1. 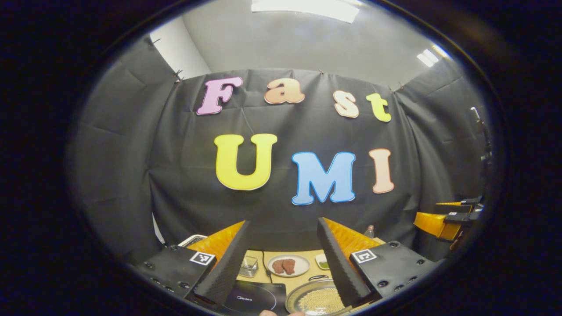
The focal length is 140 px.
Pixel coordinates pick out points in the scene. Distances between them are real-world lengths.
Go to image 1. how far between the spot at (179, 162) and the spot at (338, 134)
around 0.983 m
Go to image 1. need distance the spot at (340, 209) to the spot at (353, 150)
around 0.394 m
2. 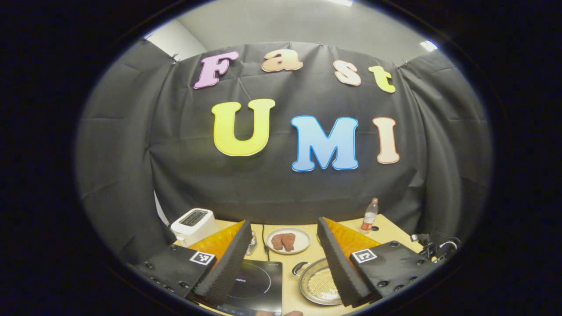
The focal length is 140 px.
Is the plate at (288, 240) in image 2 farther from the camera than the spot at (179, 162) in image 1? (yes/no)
no
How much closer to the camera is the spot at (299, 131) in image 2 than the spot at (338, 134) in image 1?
0.113 m
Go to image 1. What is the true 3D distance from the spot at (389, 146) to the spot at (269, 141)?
around 0.808 m
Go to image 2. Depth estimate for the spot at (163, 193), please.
around 0.716 m
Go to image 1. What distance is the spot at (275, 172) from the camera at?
around 0.714 m
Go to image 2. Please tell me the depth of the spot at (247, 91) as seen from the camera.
around 0.708 m
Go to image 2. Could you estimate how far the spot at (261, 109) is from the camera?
around 0.682 m
